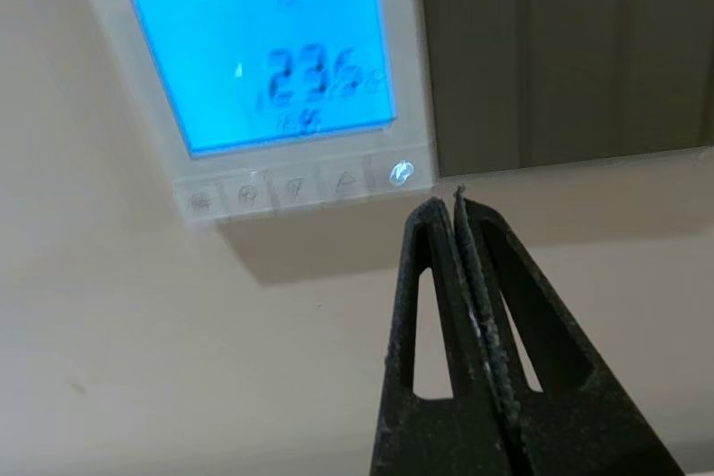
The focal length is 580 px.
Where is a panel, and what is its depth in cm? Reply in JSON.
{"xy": [261, 58], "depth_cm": 16.1}
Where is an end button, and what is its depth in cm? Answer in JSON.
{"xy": [402, 172], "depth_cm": 18.2}
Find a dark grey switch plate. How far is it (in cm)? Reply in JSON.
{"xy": [608, 38], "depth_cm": 16.5}
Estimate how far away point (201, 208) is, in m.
0.188
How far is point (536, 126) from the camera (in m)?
0.179
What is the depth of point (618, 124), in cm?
17.9
